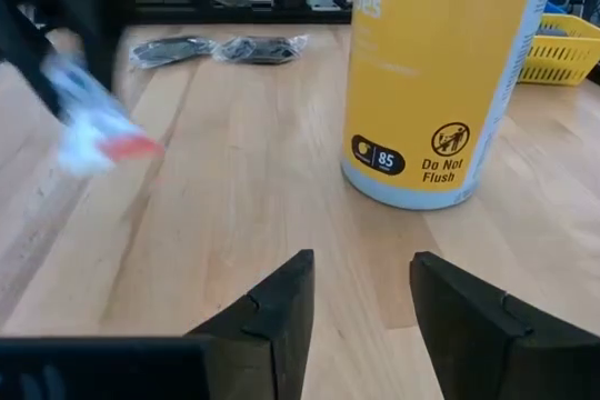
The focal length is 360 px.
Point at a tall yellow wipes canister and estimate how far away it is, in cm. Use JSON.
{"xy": [439, 49], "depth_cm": 18.4}
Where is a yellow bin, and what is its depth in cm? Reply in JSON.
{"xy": [562, 57], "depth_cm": 41.0}
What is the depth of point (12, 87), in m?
0.383
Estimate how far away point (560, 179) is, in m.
0.292
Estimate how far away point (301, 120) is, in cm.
35.2
